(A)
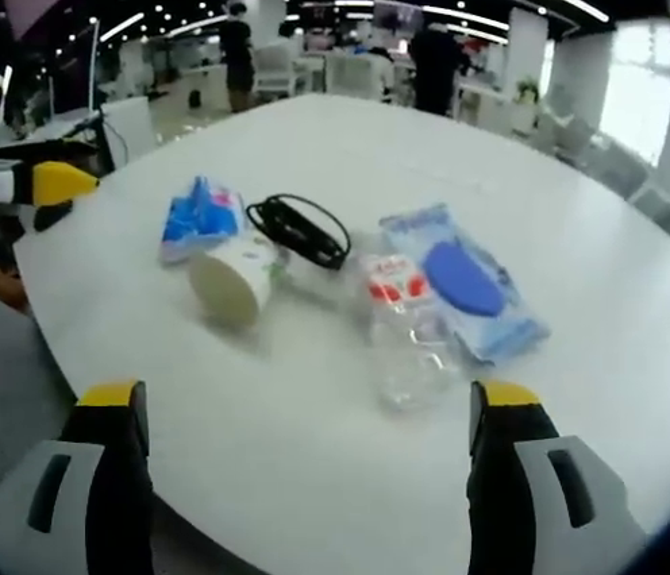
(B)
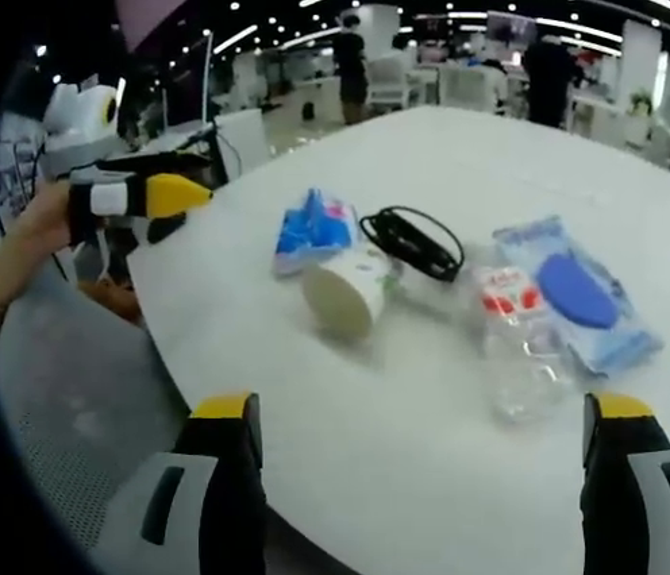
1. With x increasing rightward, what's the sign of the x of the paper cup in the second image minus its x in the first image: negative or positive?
Positive
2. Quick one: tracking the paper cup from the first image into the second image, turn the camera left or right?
Right
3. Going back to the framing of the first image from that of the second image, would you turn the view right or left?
Right
